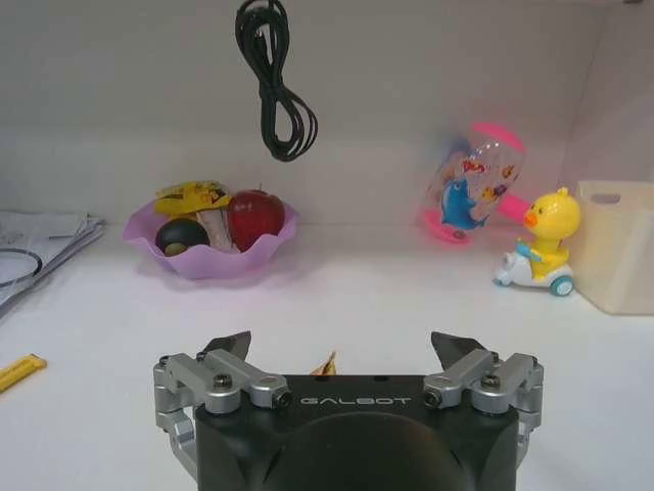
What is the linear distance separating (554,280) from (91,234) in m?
0.604

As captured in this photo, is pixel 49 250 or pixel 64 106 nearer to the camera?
pixel 49 250

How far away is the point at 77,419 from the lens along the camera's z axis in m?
0.281

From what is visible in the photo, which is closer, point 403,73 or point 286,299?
point 286,299

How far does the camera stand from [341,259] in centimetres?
53.0

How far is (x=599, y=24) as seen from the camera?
1.797 ft

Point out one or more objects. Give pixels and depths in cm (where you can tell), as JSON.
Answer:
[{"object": "hanging black cable", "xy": [277, 86]}, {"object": "duck toy", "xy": [536, 257], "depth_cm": 44.9}, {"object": "purple bowl", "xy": [209, 240]}]

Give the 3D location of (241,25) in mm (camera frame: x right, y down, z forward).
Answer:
(-64, -177, 314)

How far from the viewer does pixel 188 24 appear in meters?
0.515

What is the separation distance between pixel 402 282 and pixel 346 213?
7.69 inches

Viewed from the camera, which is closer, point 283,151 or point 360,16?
point 283,151

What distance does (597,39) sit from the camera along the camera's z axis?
55.5cm

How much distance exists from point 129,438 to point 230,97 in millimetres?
444

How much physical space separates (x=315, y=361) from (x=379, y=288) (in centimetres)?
14.6

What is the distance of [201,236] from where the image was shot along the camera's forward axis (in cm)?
48.0

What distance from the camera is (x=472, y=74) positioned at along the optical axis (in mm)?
563

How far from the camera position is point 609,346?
14.81 inches

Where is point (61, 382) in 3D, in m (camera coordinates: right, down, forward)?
(-0.206, 0.105, 0.314)
